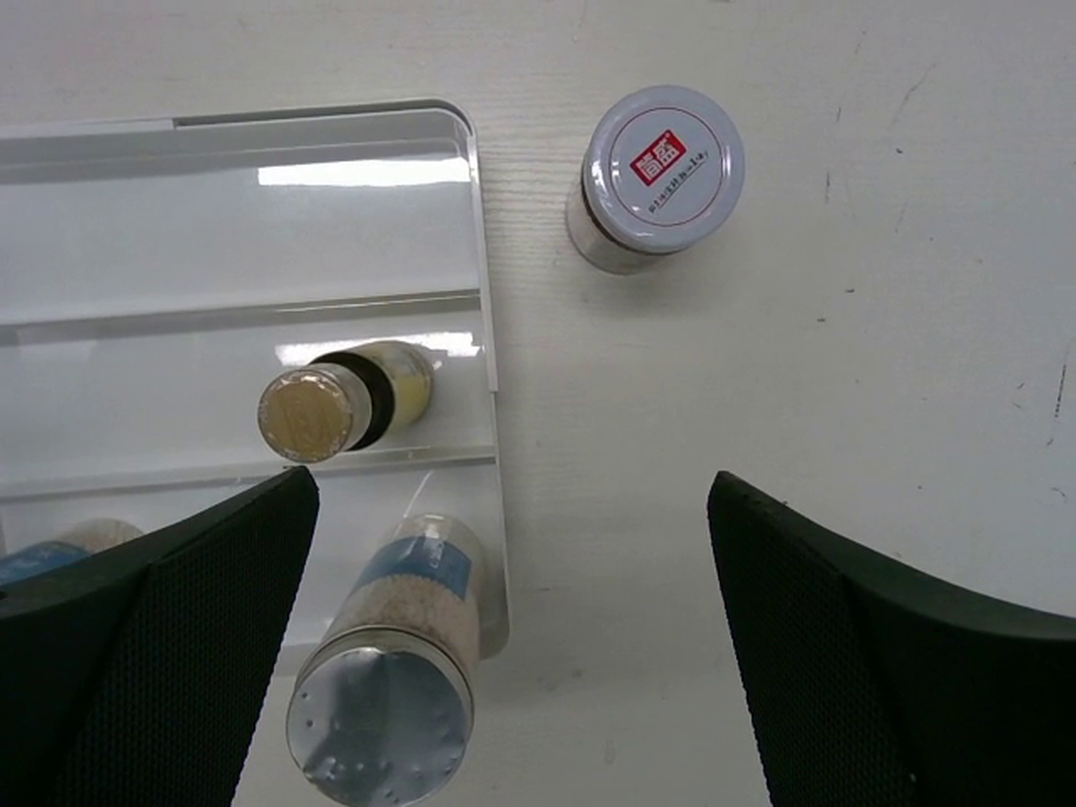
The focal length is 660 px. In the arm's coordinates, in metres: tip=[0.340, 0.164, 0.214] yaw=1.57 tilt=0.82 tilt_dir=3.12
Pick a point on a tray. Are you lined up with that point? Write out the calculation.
Tray: pixel (192, 256)
Where the gripper would land if lowered vertically: (518, 418)
Offset right in the picture ≈ -0.165 m
Offset up in the picture ≈ 0.082 m
Picture right, in the arm's axes = (cos(yaw), sin(yaw)) = (cos(1.57), sin(1.57)) = (0.001, 1.000)
Picture up, in the arm's axes = (-sin(yaw), cos(yaw)) = (-1.000, 0.001)
Move = offset right · picture right + offset up · picture up = -0.165 · (0.001, 1.000) + 0.082 · (-1.000, 0.001) = (-0.082, -0.165) m
Goal = tip + move = (0.340, 0.164) + (-0.082, -0.165) = (0.258, -0.001) m
Length of the move = √((-0.082)² + (-0.165)²) = 0.184 m
Lined up (within 0.02 m)? 0.184 ≥ 0.02, so no
